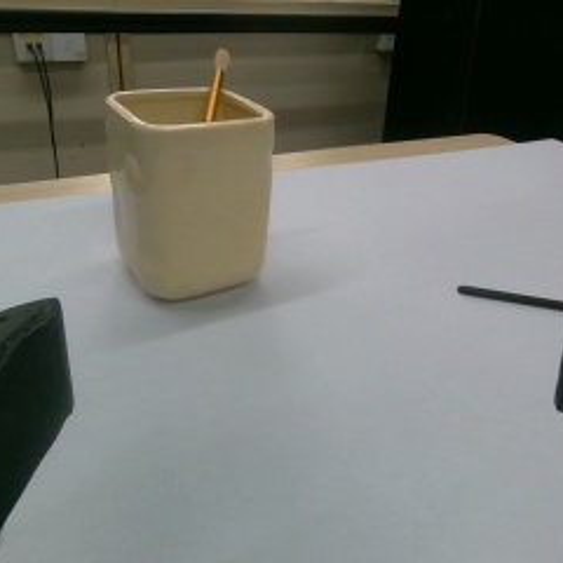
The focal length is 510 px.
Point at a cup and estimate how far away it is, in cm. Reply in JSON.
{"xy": [191, 165], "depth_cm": 26.7}
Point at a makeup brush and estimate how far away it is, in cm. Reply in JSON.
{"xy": [224, 57], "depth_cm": 32.6}
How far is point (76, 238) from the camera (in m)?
0.378
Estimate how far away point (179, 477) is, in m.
0.212
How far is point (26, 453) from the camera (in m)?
0.073
